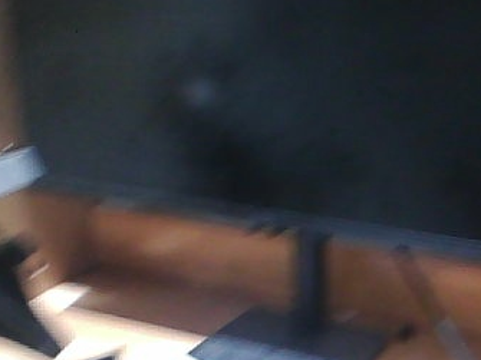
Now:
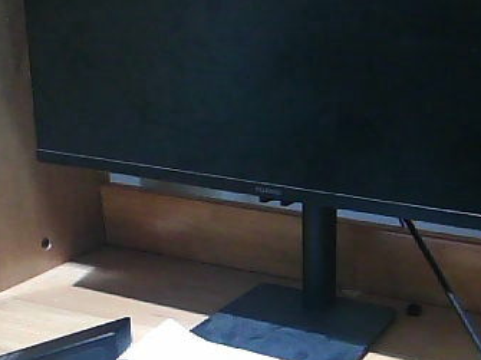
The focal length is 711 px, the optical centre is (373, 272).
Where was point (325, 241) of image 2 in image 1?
[320, 264]
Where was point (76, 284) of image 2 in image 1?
[73, 305]
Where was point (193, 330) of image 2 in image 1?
[190, 353]
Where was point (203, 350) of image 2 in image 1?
out of view
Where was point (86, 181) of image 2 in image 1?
[79, 204]
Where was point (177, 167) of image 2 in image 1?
[173, 191]
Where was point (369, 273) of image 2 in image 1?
[364, 295]
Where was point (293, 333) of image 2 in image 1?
[289, 356]
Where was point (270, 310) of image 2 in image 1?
[266, 333]
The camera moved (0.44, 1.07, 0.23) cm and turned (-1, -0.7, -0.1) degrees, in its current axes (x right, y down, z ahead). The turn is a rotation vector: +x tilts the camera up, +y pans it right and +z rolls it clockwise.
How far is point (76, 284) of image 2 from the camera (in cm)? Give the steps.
Same point in image 1: (73, 305)
Lens distortion: small
Corrected for the turn = (73, 305) rotated by (1, 0.7, 0.1) degrees = (83, 292)
Disparity in y = 292 − 284 = 8 px, too small to triangulate
Depth ≈ 82.3 cm
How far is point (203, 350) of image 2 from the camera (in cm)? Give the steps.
Same point in image 1: out of view, so can't triangulate
Depth ≈ 66.3 cm
